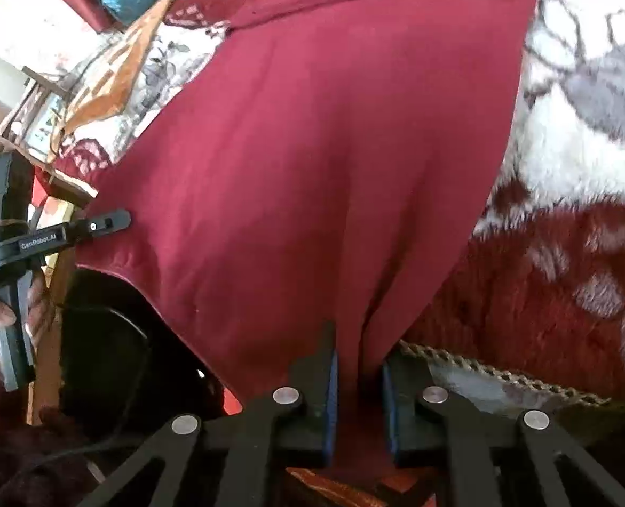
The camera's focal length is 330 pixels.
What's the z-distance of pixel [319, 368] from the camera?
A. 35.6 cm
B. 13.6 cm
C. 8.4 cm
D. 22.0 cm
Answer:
C
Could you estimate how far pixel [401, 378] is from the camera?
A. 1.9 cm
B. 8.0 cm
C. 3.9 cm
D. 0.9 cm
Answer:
B
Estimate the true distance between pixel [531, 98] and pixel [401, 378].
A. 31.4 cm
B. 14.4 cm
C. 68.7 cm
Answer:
B
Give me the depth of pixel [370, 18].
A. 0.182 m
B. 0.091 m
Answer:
A
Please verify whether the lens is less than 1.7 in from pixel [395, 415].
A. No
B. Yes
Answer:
A
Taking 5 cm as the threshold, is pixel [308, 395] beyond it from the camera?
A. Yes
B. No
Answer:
A
